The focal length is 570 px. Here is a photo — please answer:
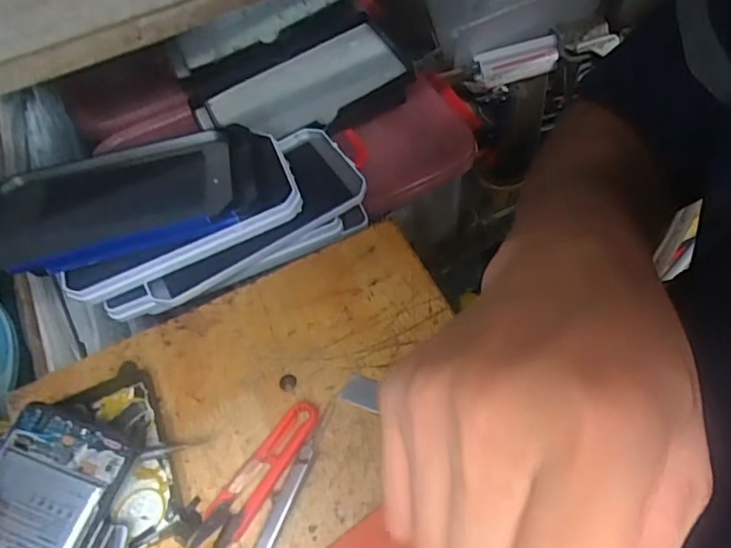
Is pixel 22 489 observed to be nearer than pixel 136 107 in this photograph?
Yes

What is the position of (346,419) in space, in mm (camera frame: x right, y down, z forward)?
(-11, 89, 354)

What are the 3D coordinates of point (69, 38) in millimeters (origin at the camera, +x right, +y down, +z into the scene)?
(-117, -94, 239)

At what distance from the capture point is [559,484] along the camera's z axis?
0.122 metres

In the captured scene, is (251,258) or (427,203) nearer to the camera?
(251,258)

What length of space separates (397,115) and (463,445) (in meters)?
0.417

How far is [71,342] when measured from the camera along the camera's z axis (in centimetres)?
49.5

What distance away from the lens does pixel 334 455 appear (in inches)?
13.54

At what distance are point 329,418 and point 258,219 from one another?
151 millimetres

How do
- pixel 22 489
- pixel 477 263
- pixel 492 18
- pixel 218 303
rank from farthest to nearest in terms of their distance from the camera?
pixel 477 263, pixel 492 18, pixel 218 303, pixel 22 489

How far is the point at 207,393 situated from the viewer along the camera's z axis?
0.373 meters

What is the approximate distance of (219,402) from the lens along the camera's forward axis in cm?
36.9

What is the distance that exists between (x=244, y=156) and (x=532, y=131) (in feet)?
1.006

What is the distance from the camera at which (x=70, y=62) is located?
0.811 feet

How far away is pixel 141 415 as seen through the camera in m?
0.366

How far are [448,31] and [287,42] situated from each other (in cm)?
20.8

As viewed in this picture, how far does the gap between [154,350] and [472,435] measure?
304 millimetres

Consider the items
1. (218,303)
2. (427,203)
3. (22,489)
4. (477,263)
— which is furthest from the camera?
(477,263)

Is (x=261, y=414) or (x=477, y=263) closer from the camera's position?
(x=261, y=414)

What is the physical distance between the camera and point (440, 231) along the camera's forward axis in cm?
56.5

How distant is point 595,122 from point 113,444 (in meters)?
0.327

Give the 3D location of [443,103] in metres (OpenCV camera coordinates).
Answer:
(0.070, -0.152, 0.502)

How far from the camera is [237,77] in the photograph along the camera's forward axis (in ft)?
1.734
